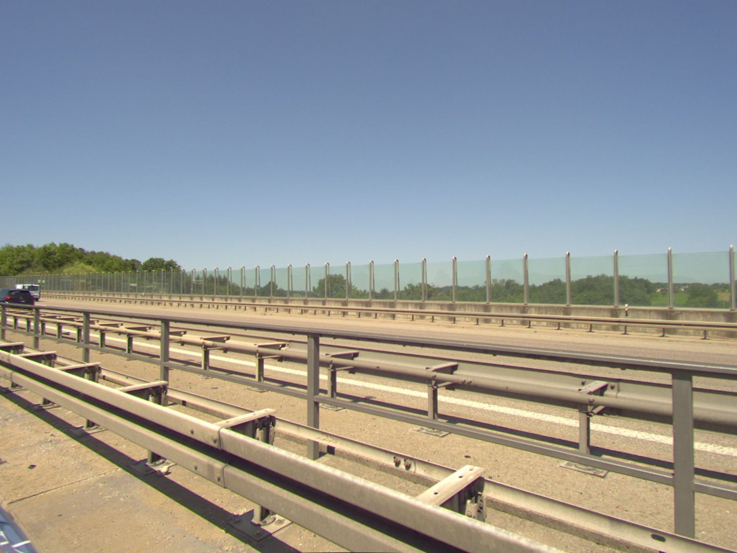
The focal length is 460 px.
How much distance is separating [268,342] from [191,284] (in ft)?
107

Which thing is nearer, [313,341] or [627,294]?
[313,341]

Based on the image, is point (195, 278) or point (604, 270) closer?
point (604, 270)

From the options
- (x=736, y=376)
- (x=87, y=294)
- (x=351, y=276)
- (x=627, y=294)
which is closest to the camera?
(x=736, y=376)

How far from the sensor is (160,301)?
44356 millimetres

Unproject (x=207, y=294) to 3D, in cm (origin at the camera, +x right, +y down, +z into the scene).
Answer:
(-1512, 161, 4230)

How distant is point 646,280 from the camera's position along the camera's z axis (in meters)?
20.3

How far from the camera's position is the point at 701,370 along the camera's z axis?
33.4ft

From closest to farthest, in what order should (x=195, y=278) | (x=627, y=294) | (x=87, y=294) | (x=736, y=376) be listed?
1. (x=736, y=376)
2. (x=627, y=294)
3. (x=195, y=278)
4. (x=87, y=294)

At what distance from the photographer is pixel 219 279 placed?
41098 mm

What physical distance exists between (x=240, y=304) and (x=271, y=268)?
12.4 ft

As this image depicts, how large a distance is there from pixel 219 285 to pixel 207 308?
2.49 meters

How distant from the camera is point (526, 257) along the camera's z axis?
23324 mm

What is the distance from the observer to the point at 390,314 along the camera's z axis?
1058 inches

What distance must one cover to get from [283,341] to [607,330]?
14.8 m

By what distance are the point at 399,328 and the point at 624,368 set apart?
13.3m

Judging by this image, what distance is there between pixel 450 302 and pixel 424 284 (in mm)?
1958

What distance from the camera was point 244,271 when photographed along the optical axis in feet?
127

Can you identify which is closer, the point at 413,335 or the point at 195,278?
the point at 413,335

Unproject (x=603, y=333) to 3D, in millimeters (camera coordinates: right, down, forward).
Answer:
(10118, 2386, 20329)

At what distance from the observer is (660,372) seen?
31.5ft

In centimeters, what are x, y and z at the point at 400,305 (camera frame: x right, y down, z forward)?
(190, 172, 2796)

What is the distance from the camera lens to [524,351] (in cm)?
1314
